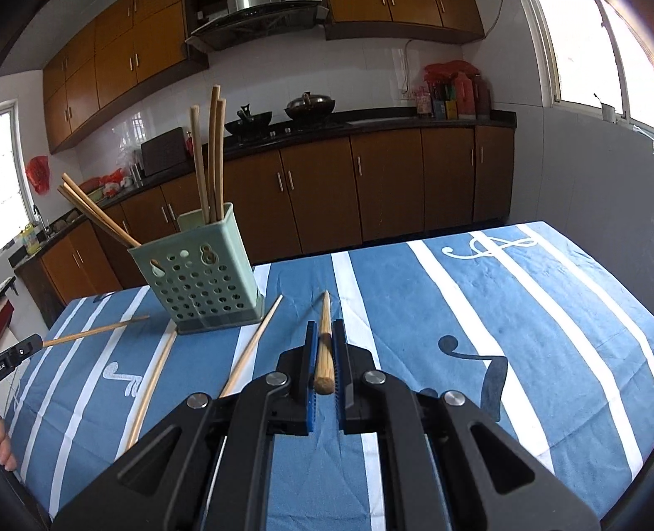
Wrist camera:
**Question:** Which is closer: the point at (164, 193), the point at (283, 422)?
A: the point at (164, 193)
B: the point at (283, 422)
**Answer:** B

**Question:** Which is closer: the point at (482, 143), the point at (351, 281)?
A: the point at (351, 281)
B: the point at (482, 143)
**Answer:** A

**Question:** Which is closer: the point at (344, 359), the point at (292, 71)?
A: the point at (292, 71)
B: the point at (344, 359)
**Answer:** B

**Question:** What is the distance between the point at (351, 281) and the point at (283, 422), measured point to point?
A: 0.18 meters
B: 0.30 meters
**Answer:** B

